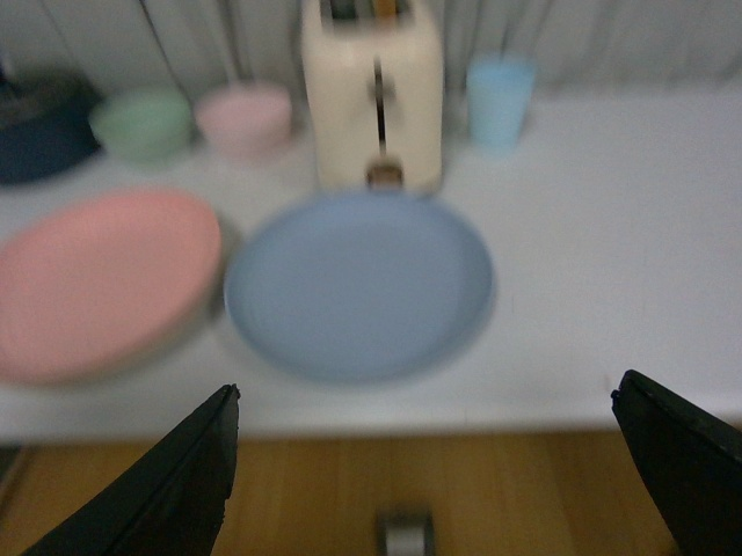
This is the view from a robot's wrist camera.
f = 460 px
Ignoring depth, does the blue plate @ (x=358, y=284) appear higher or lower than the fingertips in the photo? In the photo, the blue plate @ (x=358, y=284) appears higher than the fingertips.
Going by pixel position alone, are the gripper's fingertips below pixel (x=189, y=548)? No.
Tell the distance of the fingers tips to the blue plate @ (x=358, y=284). Measured from the fingertips, the blue plate @ (x=358, y=284) is 34.7cm away.
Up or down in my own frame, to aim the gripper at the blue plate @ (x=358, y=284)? In the end effector's frame, pointing straight at the blue plate @ (x=358, y=284) requires the gripper to move down.
